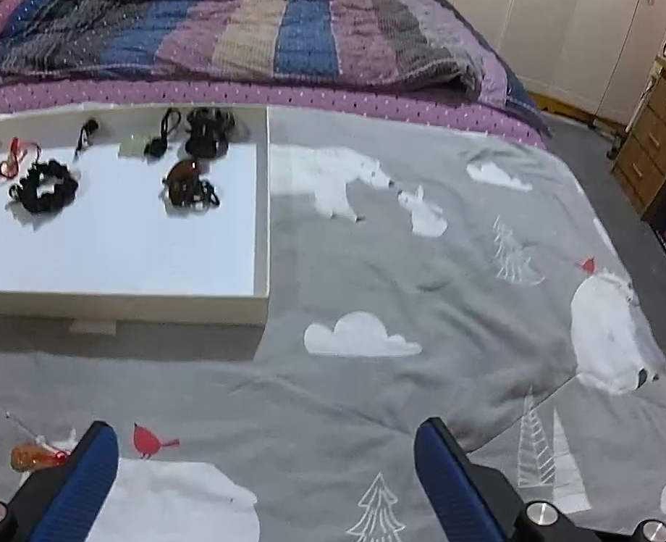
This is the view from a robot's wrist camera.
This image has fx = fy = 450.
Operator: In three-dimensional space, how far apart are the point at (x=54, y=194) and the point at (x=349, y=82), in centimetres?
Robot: Roughly 87 cm
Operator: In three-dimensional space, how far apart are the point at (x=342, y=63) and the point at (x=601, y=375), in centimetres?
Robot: Roughly 98 cm
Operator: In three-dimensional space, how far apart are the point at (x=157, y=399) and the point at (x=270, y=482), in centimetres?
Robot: Roughly 9 cm
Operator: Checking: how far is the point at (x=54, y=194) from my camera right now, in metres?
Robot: Roughly 0.33 m
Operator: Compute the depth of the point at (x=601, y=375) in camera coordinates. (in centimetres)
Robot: Roughly 32 cm
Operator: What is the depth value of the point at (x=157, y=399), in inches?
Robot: Roughly 10 in
